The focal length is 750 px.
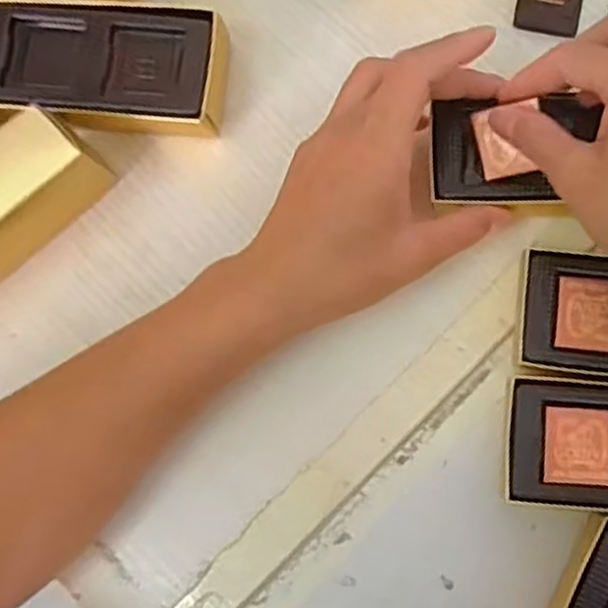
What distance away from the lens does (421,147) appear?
1.140ft

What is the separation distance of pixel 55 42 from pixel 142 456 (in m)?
0.205

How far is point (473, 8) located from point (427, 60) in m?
0.117

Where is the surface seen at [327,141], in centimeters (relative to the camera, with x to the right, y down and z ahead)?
(1.2, -7.2, 33.0)

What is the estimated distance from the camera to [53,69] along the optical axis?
0.389 meters

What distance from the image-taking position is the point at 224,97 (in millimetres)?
402

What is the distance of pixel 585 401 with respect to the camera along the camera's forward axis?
318mm

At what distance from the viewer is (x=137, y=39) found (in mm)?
382

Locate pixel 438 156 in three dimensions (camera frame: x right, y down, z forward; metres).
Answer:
(0.065, -0.070, 0.346)

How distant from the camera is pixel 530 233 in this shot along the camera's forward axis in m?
0.364

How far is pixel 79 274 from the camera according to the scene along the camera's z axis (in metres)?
0.402

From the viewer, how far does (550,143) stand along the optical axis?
0.984ft

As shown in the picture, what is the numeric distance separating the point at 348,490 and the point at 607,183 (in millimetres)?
186

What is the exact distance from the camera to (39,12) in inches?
15.38

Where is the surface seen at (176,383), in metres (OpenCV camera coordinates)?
(-0.048, 0.031, 0.325)
